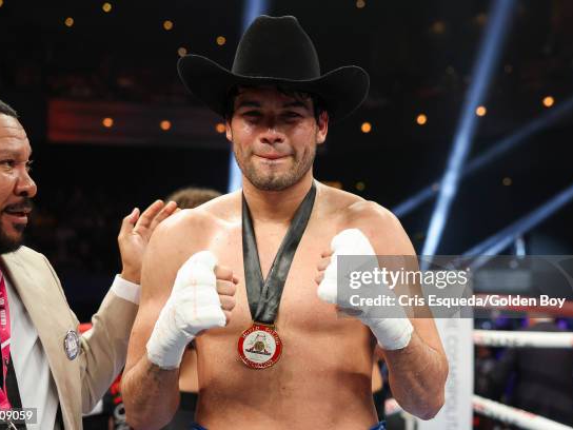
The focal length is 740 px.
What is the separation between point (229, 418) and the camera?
166cm

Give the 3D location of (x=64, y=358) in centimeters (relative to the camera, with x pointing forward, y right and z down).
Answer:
(174, -52, 34)

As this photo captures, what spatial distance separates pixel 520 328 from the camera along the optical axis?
3474 millimetres

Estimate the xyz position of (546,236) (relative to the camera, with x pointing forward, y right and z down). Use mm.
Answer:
(10435, 3654, 304)

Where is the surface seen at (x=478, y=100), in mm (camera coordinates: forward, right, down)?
(9564, 2482, -1476)

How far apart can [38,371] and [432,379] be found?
34.9 inches

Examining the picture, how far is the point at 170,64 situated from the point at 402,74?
10.5 ft

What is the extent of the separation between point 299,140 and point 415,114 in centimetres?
861

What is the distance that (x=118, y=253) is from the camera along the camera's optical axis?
29.2 ft

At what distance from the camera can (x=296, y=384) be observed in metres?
1.65

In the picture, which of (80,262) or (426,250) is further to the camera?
(426,250)

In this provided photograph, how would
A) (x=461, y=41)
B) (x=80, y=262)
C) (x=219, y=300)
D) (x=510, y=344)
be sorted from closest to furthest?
(x=219, y=300)
(x=510, y=344)
(x=80, y=262)
(x=461, y=41)

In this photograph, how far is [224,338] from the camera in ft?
5.55

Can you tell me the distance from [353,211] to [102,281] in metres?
6.71

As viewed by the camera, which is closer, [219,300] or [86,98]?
[219,300]

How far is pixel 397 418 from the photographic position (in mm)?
3766

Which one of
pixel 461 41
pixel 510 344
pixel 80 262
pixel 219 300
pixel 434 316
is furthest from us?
pixel 461 41

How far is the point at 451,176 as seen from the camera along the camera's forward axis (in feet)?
33.2

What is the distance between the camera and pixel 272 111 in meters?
1.71

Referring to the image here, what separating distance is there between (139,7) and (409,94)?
3768 mm

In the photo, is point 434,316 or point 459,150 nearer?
point 434,316

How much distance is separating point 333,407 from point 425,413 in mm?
211

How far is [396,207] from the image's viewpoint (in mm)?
10845
